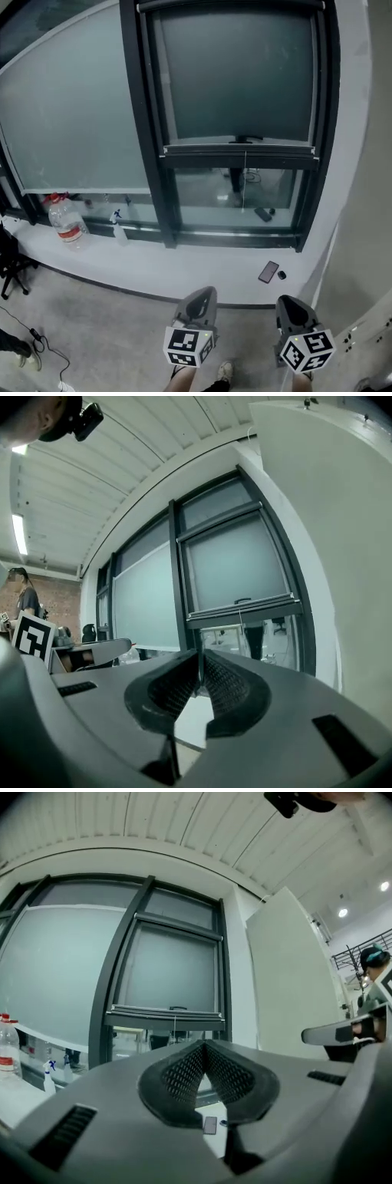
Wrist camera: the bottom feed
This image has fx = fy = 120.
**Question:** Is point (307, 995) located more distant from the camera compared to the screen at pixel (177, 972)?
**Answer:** no

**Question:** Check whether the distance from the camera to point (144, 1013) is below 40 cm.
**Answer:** no

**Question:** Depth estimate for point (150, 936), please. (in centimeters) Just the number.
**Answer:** 94.4

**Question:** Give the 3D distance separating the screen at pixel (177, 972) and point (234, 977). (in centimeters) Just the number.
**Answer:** 47.7

